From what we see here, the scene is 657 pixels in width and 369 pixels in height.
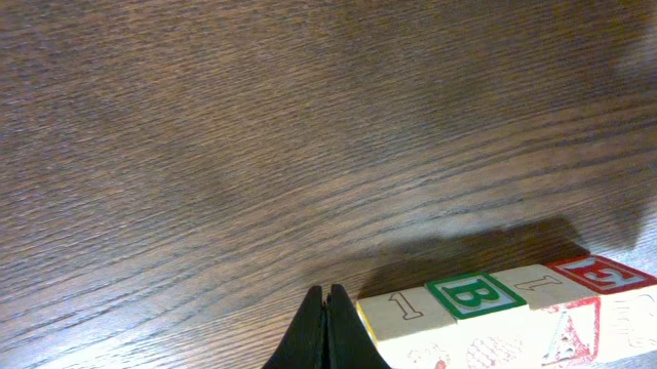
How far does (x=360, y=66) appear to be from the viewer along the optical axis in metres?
0.13

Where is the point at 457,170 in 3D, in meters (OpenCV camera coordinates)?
(0.054, -0.006, 0.141)

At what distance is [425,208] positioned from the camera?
0.463 feet

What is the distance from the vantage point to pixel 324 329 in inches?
3.04

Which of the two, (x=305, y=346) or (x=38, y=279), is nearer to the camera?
(x=305, y=346)

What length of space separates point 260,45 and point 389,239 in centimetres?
9.1

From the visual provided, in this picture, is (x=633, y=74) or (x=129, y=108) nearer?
(x=129, y=108)

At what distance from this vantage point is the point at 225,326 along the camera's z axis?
134 mm

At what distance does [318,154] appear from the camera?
0.13m

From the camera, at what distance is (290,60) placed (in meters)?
0.12

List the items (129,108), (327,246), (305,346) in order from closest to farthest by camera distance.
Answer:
1. (305,346)
2. (129,108)
3. (327,246)

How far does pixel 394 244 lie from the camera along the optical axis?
0.14 metres

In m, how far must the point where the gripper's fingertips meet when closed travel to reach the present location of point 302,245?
0.04

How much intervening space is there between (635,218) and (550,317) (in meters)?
0.08

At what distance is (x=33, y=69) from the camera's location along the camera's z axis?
108 mm

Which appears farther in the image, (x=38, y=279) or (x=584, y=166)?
(x=584, y=166)

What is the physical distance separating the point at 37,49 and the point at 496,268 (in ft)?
0.64

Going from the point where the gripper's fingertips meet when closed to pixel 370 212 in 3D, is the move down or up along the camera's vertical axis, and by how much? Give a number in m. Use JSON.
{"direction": "up", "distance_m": 0.022}

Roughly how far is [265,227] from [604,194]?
6.24 inches

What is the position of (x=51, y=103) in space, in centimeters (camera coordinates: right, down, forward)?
(-9.3, -2.8, 11.0)

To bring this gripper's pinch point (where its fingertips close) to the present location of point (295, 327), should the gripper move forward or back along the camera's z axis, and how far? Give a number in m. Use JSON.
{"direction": "back", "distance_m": 0.026}

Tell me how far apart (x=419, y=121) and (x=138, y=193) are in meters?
0.11

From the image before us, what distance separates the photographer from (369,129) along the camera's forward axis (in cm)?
13.1

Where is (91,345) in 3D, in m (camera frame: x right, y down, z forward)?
(-0.091, 0.061, 0.126)

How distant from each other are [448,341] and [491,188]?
0.07 meters

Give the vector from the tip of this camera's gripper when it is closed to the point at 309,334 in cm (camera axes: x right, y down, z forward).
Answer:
(-0.3, -0.4, -2.8)

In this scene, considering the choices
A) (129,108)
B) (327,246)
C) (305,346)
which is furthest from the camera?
(327,246)
